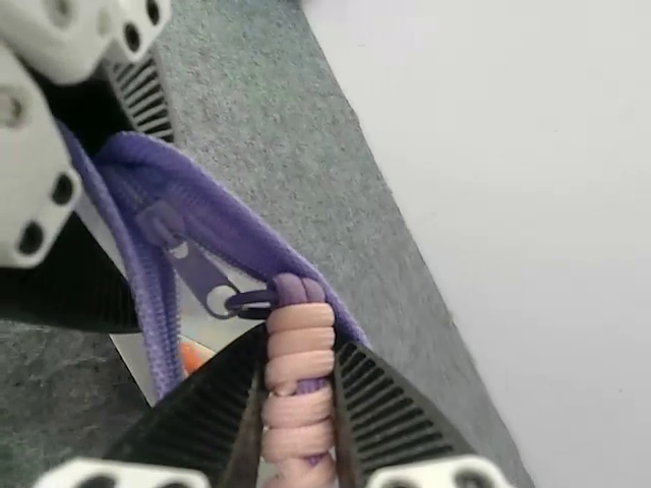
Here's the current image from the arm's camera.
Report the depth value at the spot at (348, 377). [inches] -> 3.7
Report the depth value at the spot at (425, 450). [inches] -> 3.0
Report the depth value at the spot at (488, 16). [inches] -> 18.8
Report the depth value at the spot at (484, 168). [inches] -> 20.8
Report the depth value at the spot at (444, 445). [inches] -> 3.0
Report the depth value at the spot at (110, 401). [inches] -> 10.2
